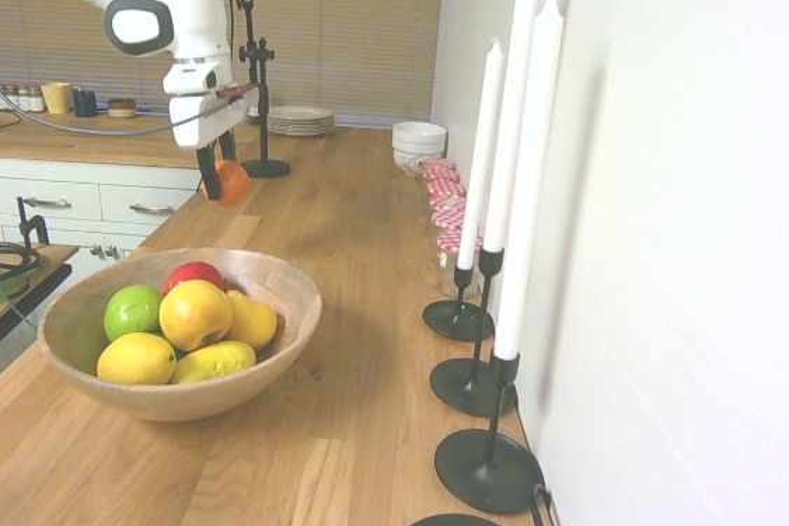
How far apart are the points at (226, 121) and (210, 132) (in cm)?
6.4
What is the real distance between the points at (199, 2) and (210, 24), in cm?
3.4
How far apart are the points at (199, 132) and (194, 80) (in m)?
0.073
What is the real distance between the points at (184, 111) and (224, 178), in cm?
19.0
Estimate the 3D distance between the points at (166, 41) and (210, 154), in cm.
17.7
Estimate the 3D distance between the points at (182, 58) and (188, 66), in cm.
1.6
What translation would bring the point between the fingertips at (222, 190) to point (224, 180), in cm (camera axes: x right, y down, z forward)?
-0.2, -1.7, 2.8
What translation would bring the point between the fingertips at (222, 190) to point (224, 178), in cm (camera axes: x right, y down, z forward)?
-0.1, -1.9, 2.7
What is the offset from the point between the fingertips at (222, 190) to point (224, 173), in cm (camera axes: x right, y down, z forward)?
-0.1, -2.9, 2.4
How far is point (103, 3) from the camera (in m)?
0.899
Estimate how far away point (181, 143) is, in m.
0.792
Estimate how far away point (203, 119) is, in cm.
80.7
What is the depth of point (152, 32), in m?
0.786
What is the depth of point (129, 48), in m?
0.801
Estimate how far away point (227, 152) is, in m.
0.926
